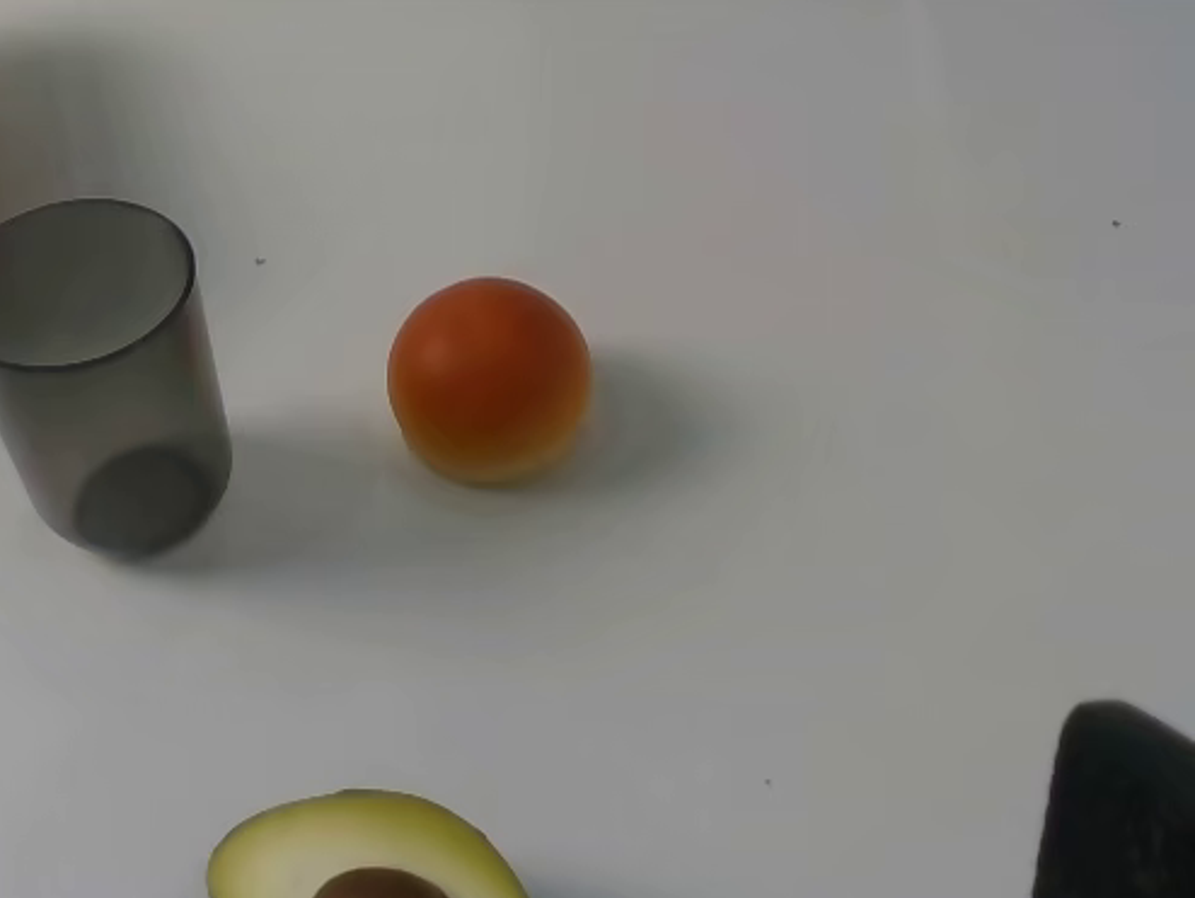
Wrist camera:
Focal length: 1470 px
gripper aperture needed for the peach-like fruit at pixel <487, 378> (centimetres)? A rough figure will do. about 6 cm
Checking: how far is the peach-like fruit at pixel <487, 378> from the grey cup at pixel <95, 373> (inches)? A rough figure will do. about 5 in
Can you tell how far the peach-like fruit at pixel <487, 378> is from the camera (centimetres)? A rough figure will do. about 44 cm
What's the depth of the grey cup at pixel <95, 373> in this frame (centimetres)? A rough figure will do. about 38 cm
